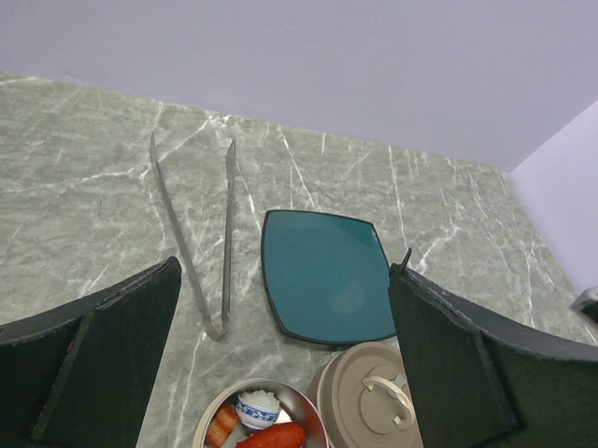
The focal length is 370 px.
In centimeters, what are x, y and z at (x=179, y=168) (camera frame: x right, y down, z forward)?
(-15.9, -7.8, 49.3)

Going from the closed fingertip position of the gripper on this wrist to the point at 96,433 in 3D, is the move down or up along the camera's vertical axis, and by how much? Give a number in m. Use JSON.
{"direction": "down", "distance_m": 0.034}

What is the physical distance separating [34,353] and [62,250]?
1.176 ft

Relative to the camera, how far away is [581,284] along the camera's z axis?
0.736m

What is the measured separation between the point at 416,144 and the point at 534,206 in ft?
1.115

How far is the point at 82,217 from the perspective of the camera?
0.400 m

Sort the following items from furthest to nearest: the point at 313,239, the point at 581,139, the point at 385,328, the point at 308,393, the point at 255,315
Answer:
1. the point at 581,139
2. the point at 313,239
3. the point at 385,328
4. the point at 255,315
5. the point at 308,393

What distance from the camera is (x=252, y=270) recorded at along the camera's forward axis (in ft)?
1.465

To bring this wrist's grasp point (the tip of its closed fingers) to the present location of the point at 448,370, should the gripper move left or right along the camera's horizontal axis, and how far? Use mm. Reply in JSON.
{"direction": "right", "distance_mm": 43}

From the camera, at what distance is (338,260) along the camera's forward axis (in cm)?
49.1

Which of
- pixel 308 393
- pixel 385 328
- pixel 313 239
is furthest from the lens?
pixel 313 239

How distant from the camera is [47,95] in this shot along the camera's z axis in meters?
0.476

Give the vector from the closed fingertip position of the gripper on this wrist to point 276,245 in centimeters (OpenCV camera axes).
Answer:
(-2.1, 0.6, 30.9)

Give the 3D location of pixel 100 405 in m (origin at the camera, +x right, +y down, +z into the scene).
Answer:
(-0.050, 0.045, 0.091)

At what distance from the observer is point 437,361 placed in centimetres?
9.7

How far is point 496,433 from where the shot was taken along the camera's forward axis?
7.1cm

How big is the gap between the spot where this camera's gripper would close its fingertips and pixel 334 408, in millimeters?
230

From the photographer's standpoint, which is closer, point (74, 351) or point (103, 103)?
point (74, 351)

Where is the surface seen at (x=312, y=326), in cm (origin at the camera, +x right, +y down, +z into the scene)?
(1.7, 11.3, 41.4)

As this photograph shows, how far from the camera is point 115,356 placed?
9.8 cm

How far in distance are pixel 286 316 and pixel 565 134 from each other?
0.769m

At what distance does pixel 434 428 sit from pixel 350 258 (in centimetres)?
40.3

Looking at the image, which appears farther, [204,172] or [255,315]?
[204,172]

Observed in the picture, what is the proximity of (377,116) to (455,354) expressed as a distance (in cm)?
64.0

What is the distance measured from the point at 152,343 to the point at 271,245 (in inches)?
13.11

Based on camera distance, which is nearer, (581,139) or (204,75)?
(204,75)

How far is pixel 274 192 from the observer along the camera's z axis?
0.535m
